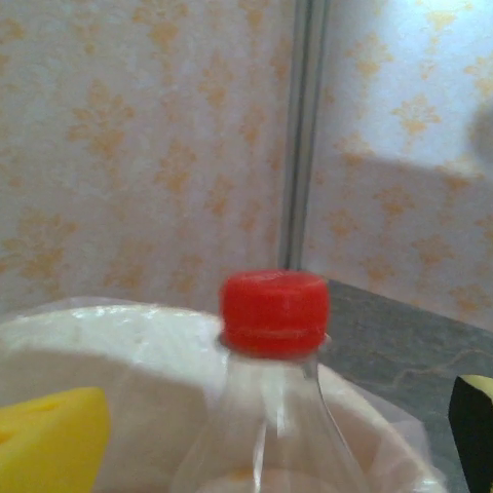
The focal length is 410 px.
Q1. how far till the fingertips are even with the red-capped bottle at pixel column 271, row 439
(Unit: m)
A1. 0.007 metres

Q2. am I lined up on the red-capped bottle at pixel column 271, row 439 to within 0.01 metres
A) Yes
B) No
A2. B

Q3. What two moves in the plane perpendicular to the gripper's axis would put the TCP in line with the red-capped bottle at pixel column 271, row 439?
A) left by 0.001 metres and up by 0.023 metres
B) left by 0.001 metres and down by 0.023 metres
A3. B

